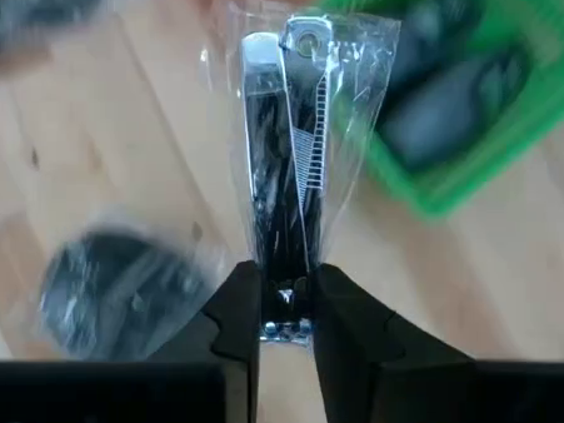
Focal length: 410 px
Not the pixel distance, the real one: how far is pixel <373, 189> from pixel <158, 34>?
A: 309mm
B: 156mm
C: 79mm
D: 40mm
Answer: B
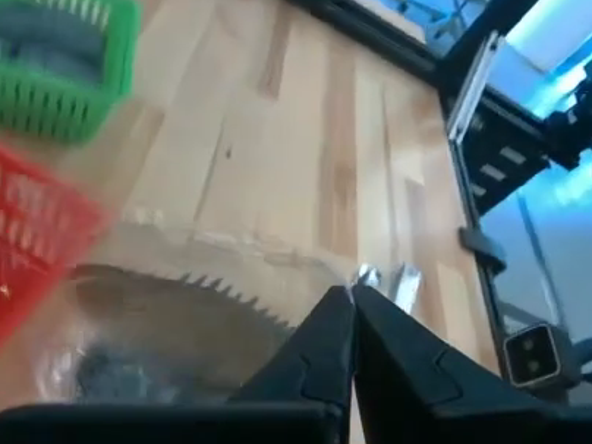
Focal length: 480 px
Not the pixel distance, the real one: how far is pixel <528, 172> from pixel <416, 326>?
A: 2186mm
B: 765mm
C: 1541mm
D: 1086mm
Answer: B
